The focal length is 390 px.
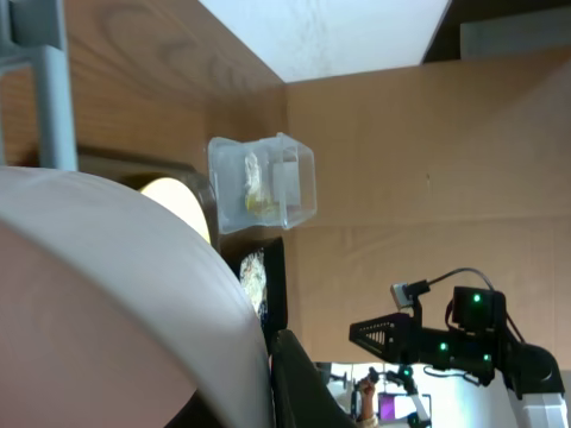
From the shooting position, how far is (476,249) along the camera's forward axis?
1039 mm

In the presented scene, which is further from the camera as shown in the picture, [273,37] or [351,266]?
[351,266]

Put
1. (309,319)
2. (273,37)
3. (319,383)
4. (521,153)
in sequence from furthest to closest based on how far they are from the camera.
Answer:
(309,319) > (521,153) > (273,37) > (319,383)

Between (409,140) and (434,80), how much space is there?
163 millimetres

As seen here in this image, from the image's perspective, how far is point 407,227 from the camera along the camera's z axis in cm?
106.3

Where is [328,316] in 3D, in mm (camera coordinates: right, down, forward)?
(122, 295, 1120)

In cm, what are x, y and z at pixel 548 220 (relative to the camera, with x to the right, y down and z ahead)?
(65.3, 1.6, 100.4)

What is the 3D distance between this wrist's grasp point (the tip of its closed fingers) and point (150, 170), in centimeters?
33.5

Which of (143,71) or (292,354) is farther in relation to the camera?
(143,71)

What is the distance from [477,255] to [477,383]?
0.53 metres

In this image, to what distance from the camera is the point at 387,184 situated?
106.1 centimetres

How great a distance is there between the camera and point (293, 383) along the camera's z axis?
67 mm

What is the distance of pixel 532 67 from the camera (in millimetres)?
979

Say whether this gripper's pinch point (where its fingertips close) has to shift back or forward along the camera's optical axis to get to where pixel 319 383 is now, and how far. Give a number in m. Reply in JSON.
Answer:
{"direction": "back", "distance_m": 0.027}

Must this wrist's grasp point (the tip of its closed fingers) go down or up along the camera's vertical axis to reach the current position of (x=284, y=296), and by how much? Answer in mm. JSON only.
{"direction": "down", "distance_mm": 132}

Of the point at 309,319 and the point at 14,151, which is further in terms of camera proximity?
the point at 309,319

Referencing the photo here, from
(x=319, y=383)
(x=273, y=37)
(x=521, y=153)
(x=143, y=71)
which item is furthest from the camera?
(x=521, y=153)

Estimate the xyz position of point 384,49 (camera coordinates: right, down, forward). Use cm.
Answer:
(21.9, -36.7, 87.7)

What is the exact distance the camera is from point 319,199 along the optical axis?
1.10 meters

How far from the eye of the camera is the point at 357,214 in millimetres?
1081

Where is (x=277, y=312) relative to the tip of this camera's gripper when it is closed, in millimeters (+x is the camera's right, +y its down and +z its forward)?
(-9, 163, 683)

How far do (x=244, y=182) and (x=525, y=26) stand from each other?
0.85 metres

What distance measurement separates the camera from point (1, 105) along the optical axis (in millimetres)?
231

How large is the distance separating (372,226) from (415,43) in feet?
1.52

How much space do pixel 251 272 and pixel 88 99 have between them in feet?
1.46

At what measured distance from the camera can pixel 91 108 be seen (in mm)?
311

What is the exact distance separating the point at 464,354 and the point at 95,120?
566mm
